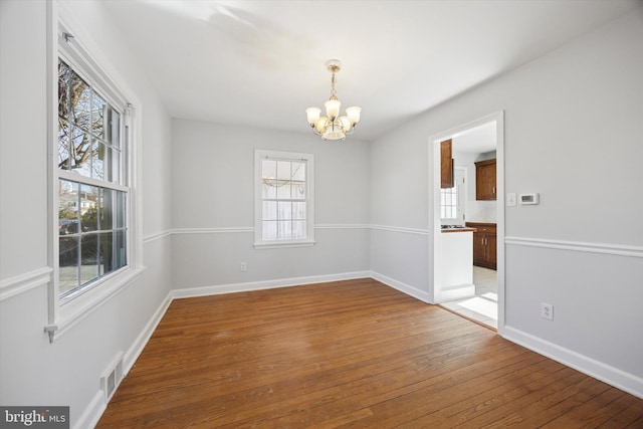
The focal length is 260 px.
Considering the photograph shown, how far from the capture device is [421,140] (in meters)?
3.53

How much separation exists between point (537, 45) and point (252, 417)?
3326mm

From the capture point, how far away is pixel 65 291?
4.46 feet

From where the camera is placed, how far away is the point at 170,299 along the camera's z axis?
3.47m

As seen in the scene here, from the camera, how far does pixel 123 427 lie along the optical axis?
1.44 meters

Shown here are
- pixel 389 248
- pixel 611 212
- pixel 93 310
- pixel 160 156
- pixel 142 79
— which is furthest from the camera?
pixel 389 248

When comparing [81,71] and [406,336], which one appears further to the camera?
[406,336]

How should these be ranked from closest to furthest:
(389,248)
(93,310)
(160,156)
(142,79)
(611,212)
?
1. (93,310)
2. (611,212)
3. (142,79)
4. (160,156)
5. (389,248)

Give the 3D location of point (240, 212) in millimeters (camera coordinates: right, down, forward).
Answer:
(-1233, -31, 3963)

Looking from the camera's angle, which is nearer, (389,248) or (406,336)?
(406,336)

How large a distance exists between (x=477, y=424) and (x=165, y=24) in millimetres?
3245

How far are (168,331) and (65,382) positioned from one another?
4.84ft

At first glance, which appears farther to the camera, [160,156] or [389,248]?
[389,248]

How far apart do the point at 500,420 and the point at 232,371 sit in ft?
5.80

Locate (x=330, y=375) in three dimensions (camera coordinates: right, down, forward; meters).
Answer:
(0.06, 1.18, 1.92)

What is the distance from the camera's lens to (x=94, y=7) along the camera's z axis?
1.53 meters

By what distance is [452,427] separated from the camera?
144cm

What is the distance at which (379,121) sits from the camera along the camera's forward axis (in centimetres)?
374

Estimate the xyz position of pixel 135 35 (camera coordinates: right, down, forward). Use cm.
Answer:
(-140, -134, 195)

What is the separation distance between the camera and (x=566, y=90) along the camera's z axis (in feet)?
6.72

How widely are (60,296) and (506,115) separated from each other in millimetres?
3550

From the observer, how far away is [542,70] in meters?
2.19

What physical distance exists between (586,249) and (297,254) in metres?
3.35
